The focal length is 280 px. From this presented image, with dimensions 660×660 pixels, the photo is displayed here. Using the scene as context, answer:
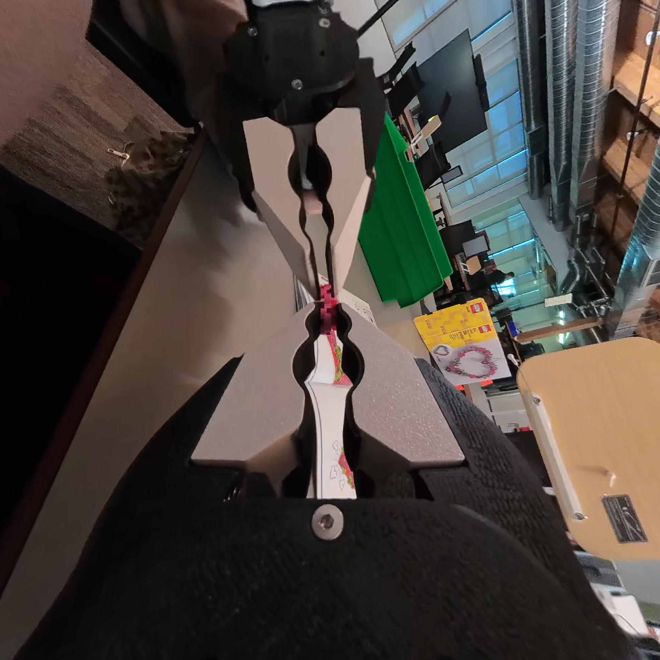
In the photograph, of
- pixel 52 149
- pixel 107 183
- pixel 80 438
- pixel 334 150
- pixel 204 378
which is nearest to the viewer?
pixel 80 438

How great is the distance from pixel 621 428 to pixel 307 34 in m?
0.688

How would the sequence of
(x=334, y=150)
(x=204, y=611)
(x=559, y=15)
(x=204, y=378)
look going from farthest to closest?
(x=559, y=15), (x=204, y=378), (x=334, y=150), (x=204, y=611)

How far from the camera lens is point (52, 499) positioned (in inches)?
4.01

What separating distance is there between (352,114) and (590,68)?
585.3 cm

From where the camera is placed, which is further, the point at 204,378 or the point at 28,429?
the point at 204,378

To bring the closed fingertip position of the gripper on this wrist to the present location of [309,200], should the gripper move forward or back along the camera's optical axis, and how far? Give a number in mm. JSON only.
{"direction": "forward", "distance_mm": 51}

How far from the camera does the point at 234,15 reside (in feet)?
0.623

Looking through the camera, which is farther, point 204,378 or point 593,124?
point 593,124

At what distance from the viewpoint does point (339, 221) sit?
0.139 m

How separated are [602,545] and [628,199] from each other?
636.2cm

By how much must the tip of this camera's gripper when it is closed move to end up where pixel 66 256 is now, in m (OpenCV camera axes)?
(-0.211, -0.046, 0.069)

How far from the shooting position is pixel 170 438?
0.227ft

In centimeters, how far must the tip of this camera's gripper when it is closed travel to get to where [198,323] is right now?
8.4

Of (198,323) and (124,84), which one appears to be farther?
(124,84)

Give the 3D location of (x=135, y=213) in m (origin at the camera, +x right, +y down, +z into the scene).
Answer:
(-0.411, -0.247, 0.585)

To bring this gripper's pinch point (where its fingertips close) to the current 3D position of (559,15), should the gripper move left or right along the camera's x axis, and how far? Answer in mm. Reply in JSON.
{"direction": "right", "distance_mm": 3062}

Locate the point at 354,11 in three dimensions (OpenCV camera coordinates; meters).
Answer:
(0.428, -5.467, 4.753)

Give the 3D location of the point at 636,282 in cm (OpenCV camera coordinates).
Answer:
(408.2, -63.3, 368.4)

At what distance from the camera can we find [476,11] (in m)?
4.815

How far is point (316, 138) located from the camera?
0.145 meters

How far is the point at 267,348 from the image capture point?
3.97 inches

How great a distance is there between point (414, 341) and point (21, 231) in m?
0.547

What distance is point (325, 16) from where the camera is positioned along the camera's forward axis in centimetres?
15.3

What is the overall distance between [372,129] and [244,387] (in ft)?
0.483

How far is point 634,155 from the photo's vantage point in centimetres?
433.5

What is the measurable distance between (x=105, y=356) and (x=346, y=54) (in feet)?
0.652
